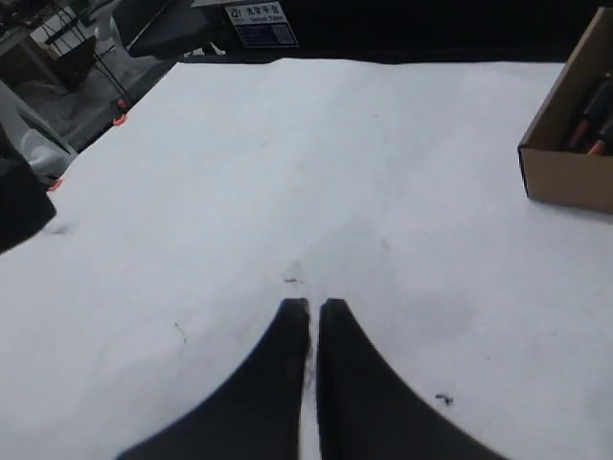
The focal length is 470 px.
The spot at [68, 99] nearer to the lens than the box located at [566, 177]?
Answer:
No
